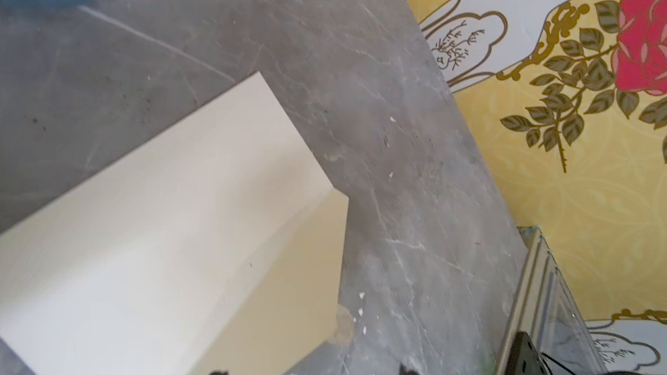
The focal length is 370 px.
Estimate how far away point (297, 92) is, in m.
0.33
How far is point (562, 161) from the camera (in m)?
0.57
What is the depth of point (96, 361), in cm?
18.0
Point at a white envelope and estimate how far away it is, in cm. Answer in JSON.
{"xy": [169, 276], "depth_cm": 21.3}
